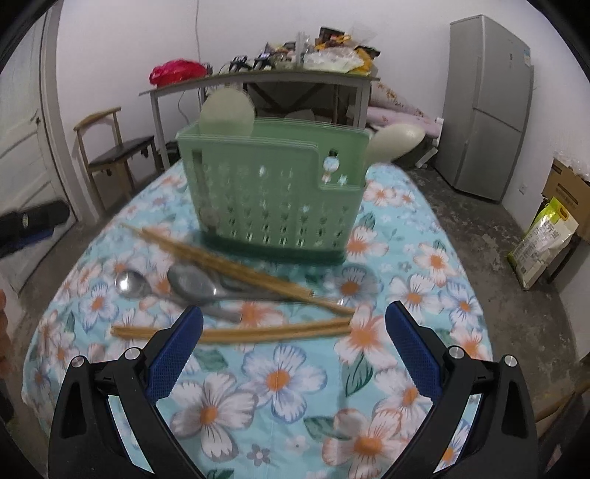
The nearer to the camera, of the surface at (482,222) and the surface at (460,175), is the surface at (482,222).
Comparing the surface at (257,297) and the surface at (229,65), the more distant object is the surface at (229,65).
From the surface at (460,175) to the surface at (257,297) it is 77 inches.
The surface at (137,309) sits 7 inches from the camera.
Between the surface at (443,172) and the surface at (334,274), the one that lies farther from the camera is the surface at (443,172).
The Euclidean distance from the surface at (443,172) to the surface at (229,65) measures 76 inches.
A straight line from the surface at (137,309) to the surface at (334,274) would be 9 inches long.
